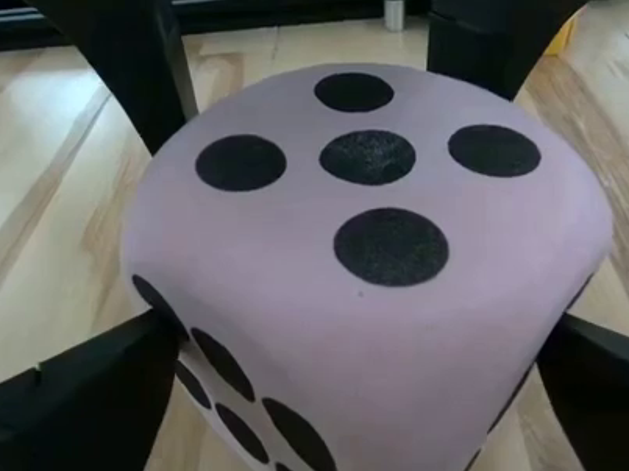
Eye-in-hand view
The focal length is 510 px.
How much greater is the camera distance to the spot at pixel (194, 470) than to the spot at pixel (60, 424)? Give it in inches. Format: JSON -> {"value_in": 2.8}
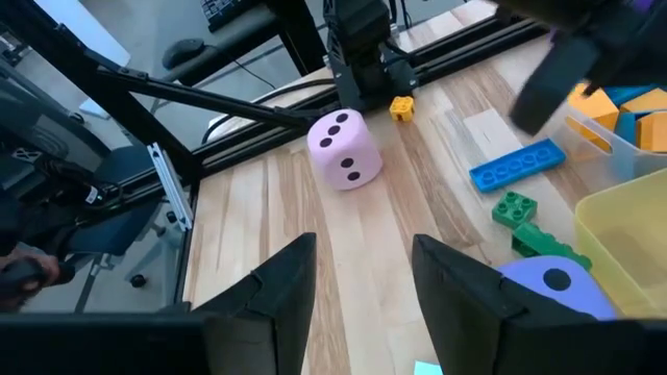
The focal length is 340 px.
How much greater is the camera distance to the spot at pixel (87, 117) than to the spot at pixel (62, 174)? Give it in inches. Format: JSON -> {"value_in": 31.4}
